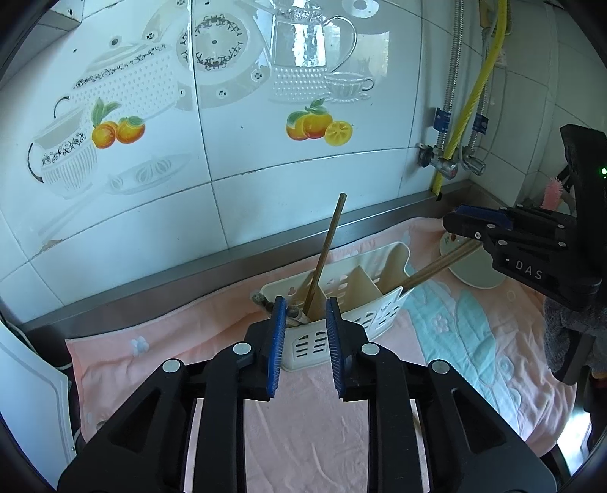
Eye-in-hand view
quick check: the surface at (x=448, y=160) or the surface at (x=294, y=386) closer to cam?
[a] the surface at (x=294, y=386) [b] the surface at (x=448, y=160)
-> [a]
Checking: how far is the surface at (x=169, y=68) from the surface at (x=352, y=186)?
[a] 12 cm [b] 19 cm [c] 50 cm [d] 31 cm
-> [d]
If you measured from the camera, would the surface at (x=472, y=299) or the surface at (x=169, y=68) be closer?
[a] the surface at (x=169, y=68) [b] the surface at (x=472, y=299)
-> [a]
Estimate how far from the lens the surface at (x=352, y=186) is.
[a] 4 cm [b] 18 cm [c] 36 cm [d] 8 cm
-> [c]
